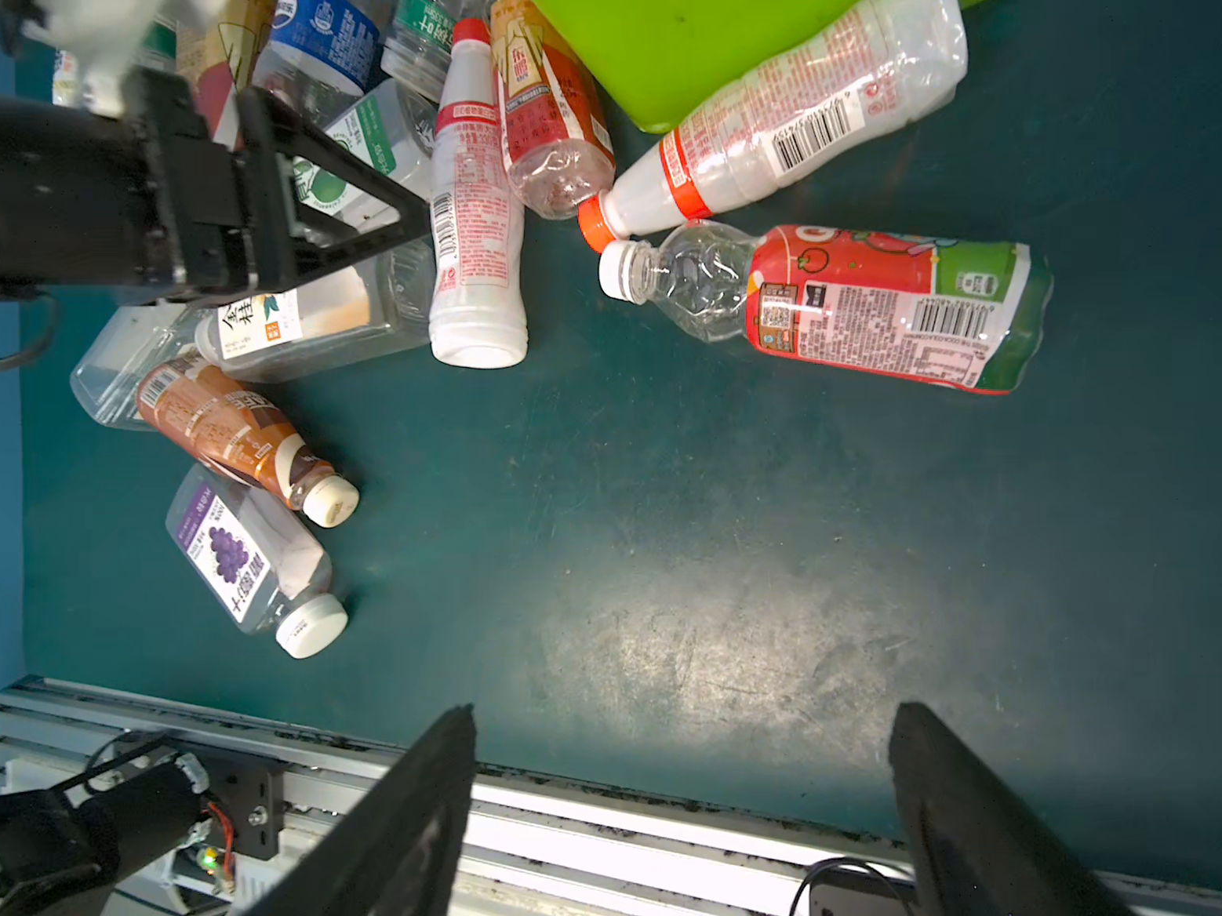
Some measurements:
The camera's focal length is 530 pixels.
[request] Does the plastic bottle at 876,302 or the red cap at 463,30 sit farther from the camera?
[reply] the red cap
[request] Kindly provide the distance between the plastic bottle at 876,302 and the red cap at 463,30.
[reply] 12.2 inches
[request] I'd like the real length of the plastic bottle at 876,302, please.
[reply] 8.2 inches
